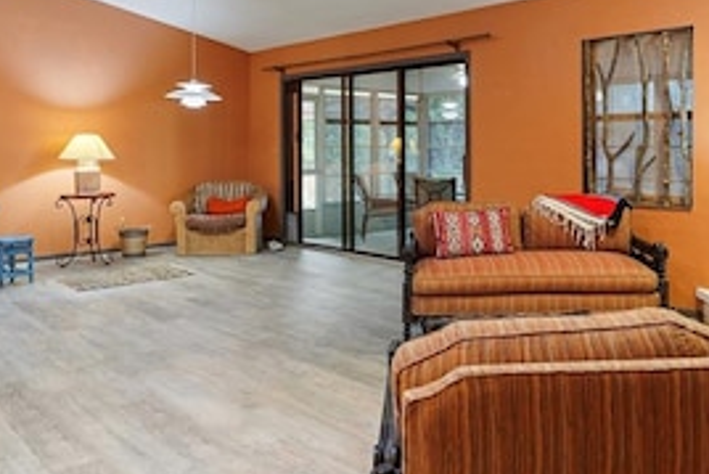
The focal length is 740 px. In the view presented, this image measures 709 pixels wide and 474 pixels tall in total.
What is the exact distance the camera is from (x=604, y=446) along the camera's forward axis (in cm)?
134

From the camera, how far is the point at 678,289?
4.86m

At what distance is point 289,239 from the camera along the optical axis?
899 centimetres

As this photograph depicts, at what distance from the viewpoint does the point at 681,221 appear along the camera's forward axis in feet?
15.7

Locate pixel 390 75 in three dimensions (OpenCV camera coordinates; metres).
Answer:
(0.40, -1.67, 7.49)

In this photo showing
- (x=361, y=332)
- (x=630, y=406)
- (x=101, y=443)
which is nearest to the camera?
(x=630, y=406)

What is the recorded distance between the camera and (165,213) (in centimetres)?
889

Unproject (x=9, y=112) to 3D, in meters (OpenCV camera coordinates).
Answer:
(-3.28, -1.27, 7.83)

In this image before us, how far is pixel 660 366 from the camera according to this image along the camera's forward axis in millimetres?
1342

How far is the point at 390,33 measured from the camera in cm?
715

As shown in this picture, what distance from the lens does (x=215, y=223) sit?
8356mm

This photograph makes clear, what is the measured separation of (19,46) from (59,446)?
5585 millimetres

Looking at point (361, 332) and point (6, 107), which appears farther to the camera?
point (6, 107)

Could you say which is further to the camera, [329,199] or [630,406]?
[329,199]

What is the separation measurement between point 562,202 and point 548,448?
357 centimetres

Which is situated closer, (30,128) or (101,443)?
(101,443)

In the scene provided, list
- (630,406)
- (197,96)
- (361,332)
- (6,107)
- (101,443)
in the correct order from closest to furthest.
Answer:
(630,406) → (101,443) → (361,332) → (197,96) → (6,107)

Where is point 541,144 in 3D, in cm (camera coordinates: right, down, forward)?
(151, -74, 572)

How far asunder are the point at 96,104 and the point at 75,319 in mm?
3435

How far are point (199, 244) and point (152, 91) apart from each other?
5.99ft

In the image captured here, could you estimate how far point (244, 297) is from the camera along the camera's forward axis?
6.12m

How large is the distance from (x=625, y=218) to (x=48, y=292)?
15.3ft

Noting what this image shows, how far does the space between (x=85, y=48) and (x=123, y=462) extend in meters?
6.04
